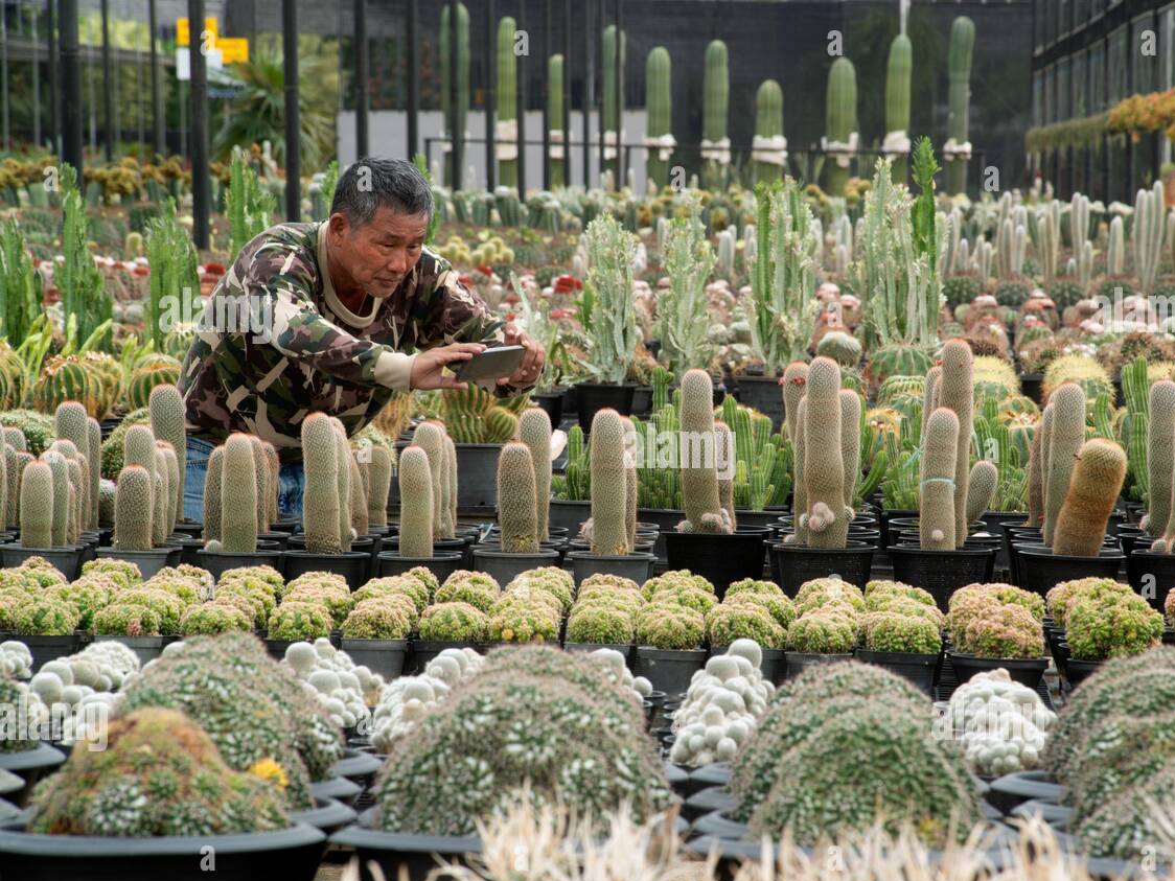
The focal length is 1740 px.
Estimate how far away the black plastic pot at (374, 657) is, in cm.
472.3
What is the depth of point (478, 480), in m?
8.578
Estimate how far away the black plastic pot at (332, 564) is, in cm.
574.2
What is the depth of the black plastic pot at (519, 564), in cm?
590.2
